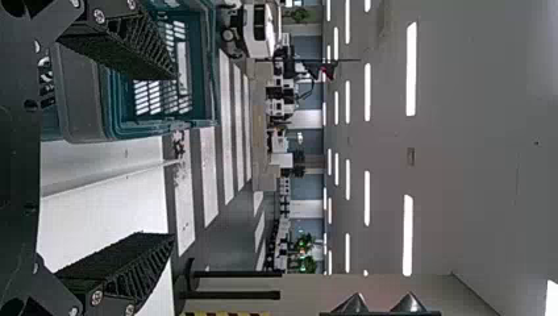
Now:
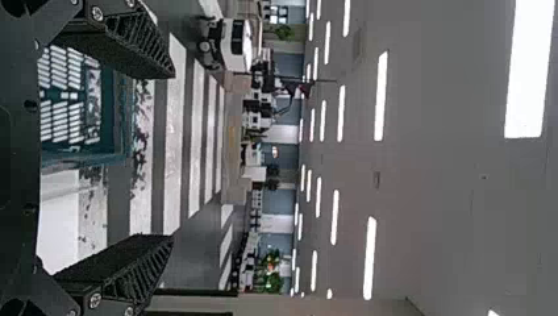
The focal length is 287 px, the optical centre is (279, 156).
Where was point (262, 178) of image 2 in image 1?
[290, 164]
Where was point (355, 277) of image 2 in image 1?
[393, 256]
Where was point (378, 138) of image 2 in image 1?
[410, 113]
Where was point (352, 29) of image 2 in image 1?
[374, 3]
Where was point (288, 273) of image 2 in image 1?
[321, 256]
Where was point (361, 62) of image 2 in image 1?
[386, 37]
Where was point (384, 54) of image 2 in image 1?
[413, 25]
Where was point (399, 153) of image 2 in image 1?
[434, 127]
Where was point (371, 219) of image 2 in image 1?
[407, 197]
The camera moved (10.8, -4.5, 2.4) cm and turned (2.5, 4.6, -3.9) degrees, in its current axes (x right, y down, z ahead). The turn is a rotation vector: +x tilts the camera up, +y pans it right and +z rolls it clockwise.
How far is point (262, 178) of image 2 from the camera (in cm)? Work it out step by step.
Match in image 1: (290, 164)
Lens distortion: small
Without the rotation = (290, 164) rotated by (-2.5, -4.6, 3.9) degrees = (266, 177)
Disparity in x = 266 − 262 = 4 px, too small to triangulate
Estimated depth ≈ 1112.4 cm
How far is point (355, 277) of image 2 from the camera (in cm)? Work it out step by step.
Match in image 1: (393, 256)
Lens distortion: small
Without the rotation = (393, 256) rotated by (-2.5, -4.6, 3.9) degrees = (361, 274)
Disparity in x = 361 − 355 = 6 px, too small to triangulate
Estimated depth ≈ 486.4 cm
